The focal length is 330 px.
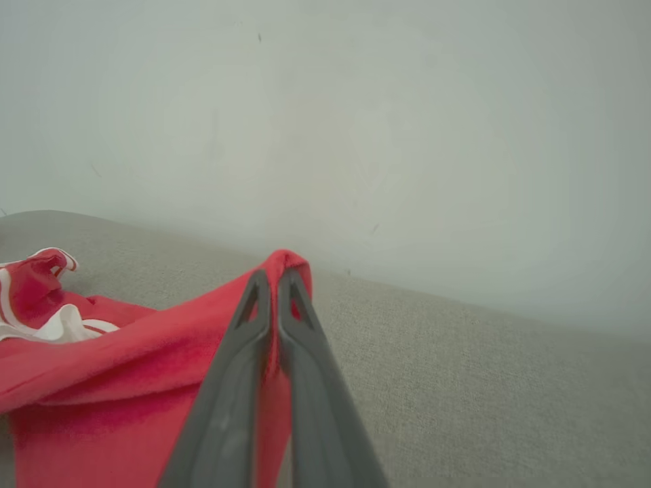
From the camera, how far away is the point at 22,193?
72.0 centimetres

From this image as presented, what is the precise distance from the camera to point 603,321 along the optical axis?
1.456 feet

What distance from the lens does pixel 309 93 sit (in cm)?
42.2

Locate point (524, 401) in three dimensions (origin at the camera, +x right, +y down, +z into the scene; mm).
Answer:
(138, 109, 244)

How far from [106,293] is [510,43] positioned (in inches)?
18.43

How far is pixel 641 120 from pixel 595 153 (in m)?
0.046

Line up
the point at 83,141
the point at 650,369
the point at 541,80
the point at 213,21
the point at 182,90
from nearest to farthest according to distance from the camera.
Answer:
the point at 650,369
the point at 541,80
the point at 213,21
the point at 182,90
the point at 83,141

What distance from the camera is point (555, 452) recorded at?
21.4 centimetres

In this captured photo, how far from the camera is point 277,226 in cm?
53.2

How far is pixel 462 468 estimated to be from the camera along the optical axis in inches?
7.86

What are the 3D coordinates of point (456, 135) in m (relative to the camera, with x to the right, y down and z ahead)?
(0.149, -0.124, 0.397)

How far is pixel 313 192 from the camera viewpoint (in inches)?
19.12

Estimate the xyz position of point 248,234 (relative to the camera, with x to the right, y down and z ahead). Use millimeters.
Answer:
(-130, -17, 557)

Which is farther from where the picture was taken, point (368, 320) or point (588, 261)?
point (588, 261)

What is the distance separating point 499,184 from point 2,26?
0.868 metres

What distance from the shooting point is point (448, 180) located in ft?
1.386

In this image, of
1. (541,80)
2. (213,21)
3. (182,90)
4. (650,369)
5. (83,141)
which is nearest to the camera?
(650,369)

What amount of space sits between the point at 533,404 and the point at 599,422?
0.136 ft

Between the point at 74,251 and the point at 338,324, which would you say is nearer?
the point at 338,324

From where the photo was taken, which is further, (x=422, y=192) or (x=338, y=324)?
(x=422, y=192)

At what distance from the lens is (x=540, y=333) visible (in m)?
0.314

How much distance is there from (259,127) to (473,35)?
10.72 inches

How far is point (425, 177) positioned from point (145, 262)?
1.151 ft
